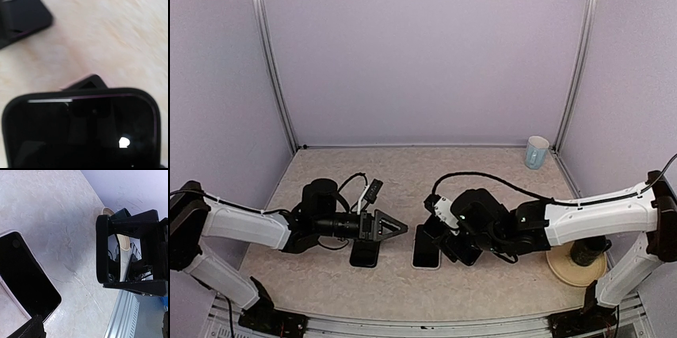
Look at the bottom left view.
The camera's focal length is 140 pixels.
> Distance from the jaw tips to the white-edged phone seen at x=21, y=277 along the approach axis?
91 millimetres.
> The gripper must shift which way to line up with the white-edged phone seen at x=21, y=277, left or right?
My answer: left.
